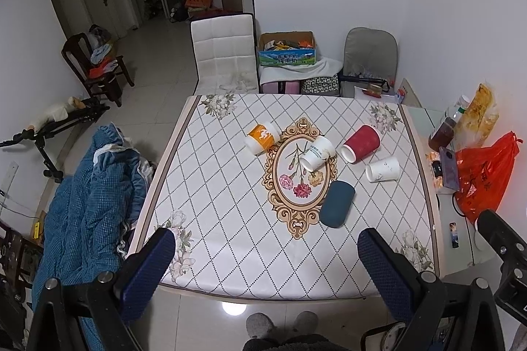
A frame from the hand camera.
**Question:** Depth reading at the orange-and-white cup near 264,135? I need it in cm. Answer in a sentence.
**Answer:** As far as I can tell, the orange-and-white cup near 264,135 is 62.2 cm from the camera.

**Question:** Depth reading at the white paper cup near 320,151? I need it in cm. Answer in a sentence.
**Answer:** As far as I can tell, the white paper cup near 320,151 is 59.3 cm from the camera.

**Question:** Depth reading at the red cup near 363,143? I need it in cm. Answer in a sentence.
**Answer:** As far as I can tell, the red cup near 363,143 is 59.8 cm from the camera.

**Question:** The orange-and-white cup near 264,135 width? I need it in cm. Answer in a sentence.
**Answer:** The width across the orange-and-white cup near 264,135 works out to 9.5 cm.

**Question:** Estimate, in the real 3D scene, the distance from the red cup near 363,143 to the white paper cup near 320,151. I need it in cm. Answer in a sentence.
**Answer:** Measured in 3D, the distance from the red cup near 363,143 to the white paper cup near 320,151 is 13.4 cm.

